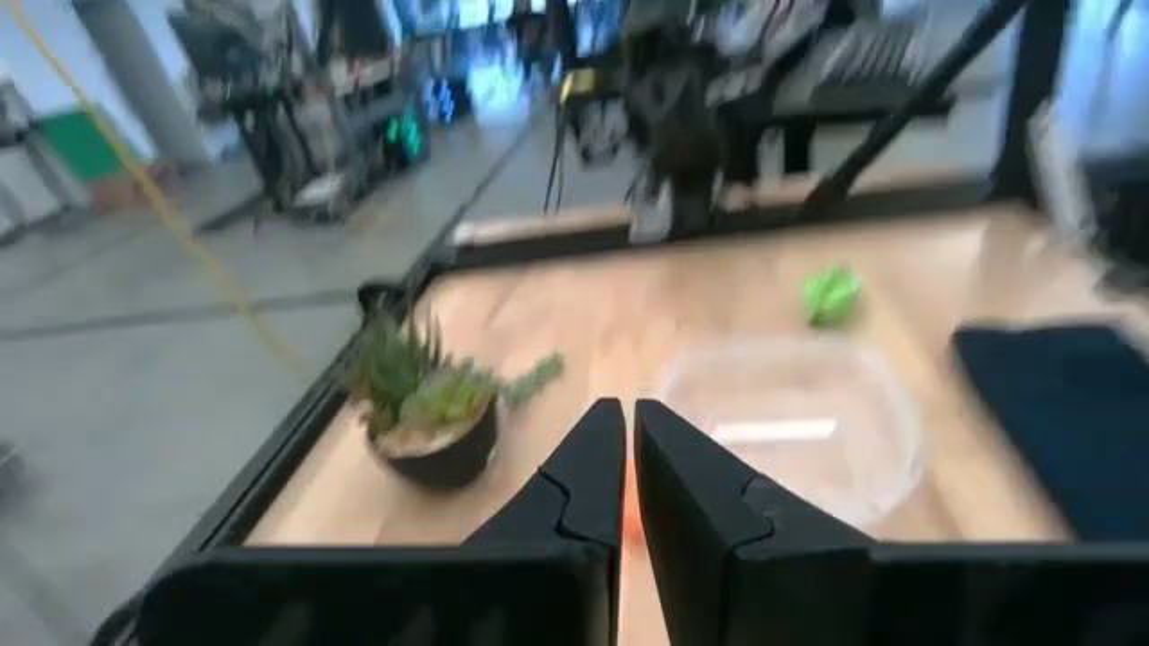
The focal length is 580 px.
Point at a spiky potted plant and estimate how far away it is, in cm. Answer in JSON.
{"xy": [433, 397], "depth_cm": 43.1}
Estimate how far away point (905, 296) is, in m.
0.553
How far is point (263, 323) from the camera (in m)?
3.002
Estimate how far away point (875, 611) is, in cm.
3.7
